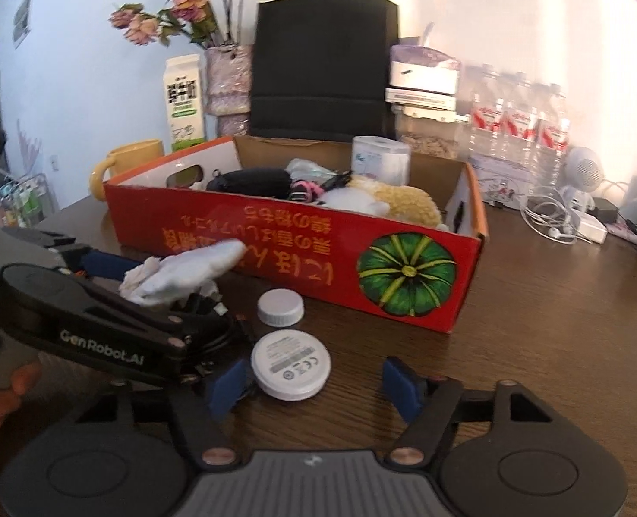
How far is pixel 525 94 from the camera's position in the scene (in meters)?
0.430

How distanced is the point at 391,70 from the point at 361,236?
370mm

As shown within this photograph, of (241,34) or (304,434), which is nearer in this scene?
(304,434)

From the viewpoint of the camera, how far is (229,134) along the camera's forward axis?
2.028 feet

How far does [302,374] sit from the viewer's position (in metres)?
0.153

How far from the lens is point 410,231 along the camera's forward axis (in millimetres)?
172

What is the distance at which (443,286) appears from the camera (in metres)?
0.180

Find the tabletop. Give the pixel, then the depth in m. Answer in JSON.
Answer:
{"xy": [529, 342], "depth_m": 0.190}

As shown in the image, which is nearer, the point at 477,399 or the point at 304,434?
the point at 477,399

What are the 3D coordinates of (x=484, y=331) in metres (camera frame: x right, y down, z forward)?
(0.118, 0.049, 0.202)

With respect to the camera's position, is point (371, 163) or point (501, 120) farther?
point (501, 120)

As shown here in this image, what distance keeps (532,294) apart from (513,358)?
0.095m

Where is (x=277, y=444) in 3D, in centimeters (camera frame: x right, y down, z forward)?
(-1.9, 8.7, 13.1)

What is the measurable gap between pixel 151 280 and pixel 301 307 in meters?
0.098

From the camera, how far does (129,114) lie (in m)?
0.839

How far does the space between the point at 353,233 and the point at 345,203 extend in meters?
0.046

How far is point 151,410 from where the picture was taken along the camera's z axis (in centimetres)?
7.4

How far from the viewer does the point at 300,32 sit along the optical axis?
462 mm
